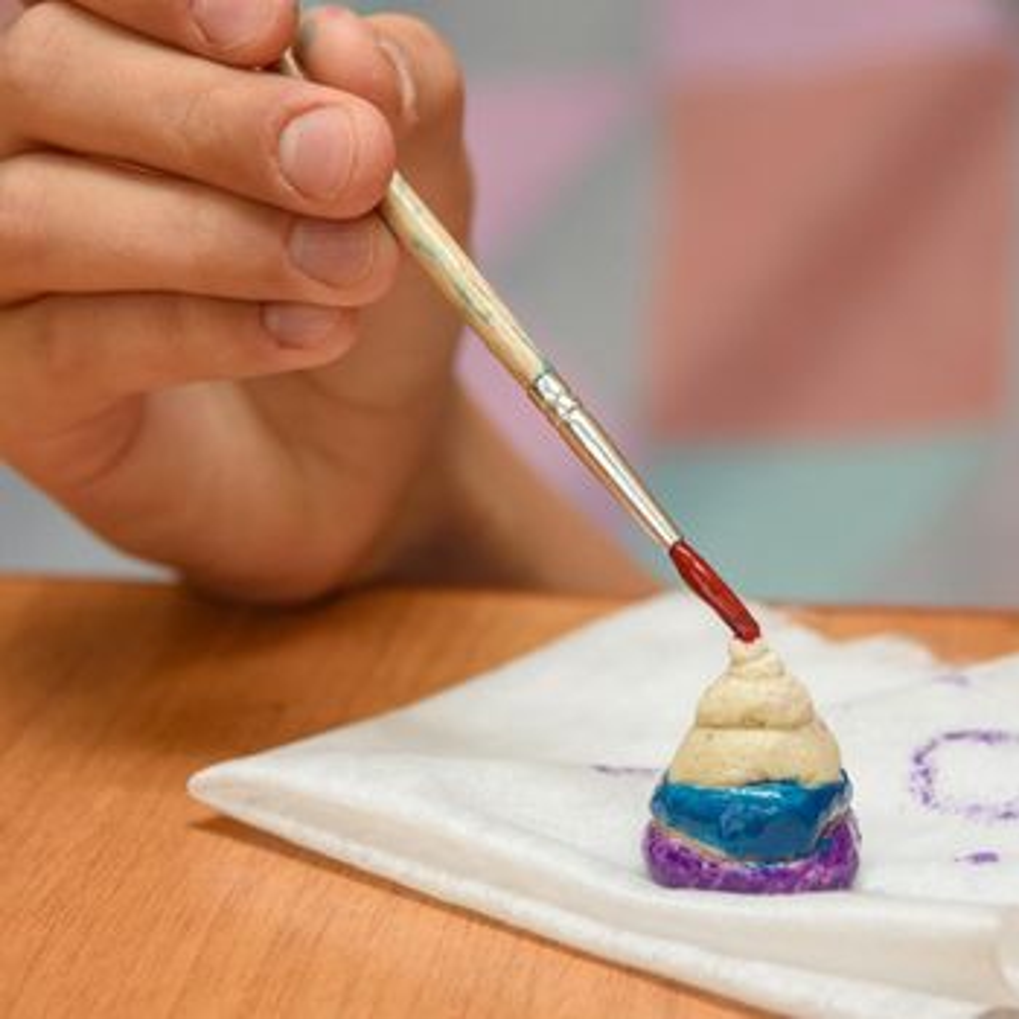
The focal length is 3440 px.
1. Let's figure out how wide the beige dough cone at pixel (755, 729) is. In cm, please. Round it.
2 centimetres
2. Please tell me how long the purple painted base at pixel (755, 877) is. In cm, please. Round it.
3 centimetres
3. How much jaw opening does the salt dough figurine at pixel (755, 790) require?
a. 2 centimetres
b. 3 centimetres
b
